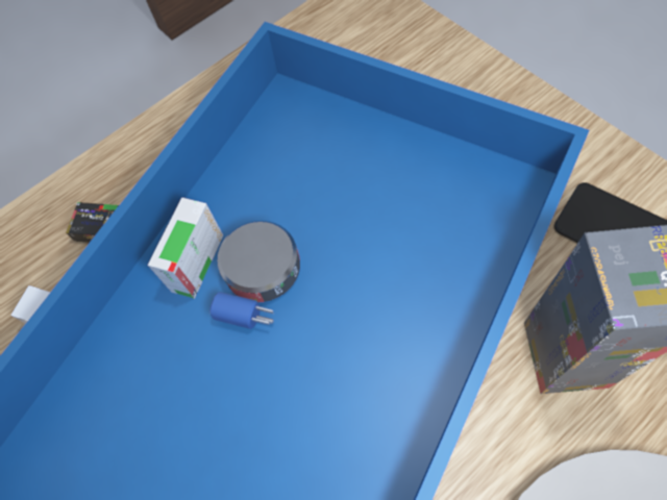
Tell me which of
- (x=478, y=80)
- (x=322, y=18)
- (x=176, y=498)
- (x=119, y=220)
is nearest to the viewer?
(x=176, y=498)

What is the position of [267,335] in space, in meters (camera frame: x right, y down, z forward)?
(-0.069, 0.090, 0.584)

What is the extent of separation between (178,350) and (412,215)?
294mm

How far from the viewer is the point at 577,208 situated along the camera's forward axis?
0.616 m

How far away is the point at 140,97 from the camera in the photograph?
1679mm

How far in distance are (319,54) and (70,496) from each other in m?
0.542

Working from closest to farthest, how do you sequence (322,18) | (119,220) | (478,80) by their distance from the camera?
(119,220) → (478,80) → (322,18)

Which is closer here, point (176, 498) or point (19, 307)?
point (176, 498)

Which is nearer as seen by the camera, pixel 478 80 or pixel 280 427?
pixel 280 427

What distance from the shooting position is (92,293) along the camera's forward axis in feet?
1.920

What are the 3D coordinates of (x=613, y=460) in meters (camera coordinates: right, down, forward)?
(0.244, 0.184, 0.490)

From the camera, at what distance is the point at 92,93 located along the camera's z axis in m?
1.702

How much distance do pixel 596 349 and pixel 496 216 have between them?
0.806 ft

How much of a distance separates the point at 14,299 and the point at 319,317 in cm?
34.7

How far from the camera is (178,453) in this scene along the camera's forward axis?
53.8cm

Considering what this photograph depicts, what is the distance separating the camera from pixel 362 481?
1.686 ft

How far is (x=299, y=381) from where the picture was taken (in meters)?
0.560

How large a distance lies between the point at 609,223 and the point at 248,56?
452mm

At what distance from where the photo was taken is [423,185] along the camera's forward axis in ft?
2.136

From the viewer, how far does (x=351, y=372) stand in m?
0.560

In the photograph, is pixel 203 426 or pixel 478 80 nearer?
pixel 203 426

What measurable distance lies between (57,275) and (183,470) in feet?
0.892

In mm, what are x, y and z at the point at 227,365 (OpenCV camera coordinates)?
(-108, 118, 573)
